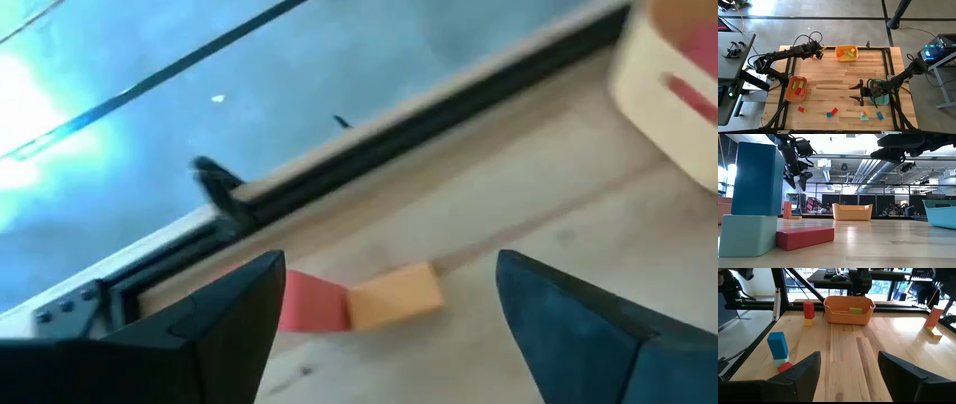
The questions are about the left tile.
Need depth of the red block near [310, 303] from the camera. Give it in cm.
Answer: 19.3
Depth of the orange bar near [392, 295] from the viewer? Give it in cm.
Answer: 24.2
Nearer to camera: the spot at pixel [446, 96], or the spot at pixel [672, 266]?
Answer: spot at pixel [672, 266]
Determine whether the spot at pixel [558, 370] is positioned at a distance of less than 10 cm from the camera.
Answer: yes
